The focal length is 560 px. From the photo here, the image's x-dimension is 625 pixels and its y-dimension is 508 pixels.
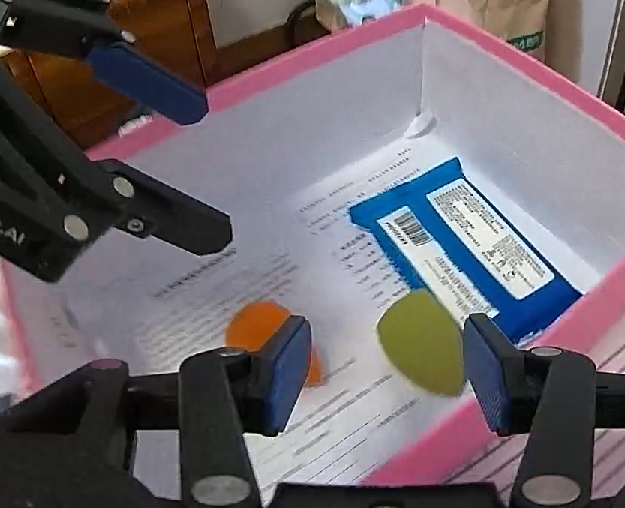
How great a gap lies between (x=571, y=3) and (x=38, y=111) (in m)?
1.247

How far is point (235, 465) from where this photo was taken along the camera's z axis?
2.80 inches

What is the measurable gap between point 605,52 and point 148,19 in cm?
97.5

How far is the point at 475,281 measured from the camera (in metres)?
0.295

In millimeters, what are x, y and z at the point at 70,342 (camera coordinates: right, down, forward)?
(-126, 47, 269)

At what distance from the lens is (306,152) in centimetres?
33.9

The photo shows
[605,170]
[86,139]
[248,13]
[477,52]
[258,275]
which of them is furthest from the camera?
[248,13]

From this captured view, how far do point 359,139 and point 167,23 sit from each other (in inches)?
31.08

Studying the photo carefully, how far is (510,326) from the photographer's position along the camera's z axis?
0.905 feet

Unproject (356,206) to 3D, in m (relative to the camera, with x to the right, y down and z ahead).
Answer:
(0.026, -0.028, 0.333)

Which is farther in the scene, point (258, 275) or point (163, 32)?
point (163, 32)

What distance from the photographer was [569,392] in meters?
0.083

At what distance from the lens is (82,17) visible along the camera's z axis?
187mm

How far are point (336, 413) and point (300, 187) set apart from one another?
151mm

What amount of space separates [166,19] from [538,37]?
0.752 m

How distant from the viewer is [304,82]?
302 mm

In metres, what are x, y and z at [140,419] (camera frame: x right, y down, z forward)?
(-0.032, 0.030, 0.097)

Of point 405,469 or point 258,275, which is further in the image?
point 258,275

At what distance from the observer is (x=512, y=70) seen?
277mm

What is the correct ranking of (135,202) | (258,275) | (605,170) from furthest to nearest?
(258,275) → (605,170) → (135,202)

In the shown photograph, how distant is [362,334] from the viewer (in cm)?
29.9

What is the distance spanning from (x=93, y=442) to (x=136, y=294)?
10.23 inches

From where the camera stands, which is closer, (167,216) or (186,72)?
(167,216)
